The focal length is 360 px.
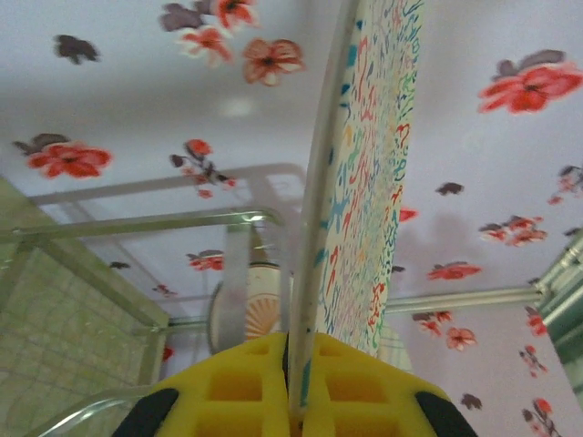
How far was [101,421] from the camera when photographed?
2.137 ft

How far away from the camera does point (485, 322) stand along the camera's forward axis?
867mm

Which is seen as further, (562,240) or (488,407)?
(488,407)

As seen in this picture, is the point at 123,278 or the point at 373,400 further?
the point at 123,278

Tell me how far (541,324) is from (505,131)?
60.1cm

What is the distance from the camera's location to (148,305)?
856 millimetres

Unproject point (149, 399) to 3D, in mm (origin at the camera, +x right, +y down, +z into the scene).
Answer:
(-24, 31, 60)

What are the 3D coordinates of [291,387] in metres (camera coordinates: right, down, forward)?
(0.000, 0.030, 0.064)

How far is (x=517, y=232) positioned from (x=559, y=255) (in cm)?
16.9

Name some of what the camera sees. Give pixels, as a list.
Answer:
- plate (364, 182)

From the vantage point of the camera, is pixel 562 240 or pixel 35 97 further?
pixel 562 240

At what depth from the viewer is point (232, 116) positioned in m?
0.449

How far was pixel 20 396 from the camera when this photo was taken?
495mm

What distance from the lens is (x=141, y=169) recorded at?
0.515 meters

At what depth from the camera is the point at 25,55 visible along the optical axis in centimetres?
37.2

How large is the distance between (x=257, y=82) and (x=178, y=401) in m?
0.399

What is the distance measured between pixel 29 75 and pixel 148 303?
59.1 cm

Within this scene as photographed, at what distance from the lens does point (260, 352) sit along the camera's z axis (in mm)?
78
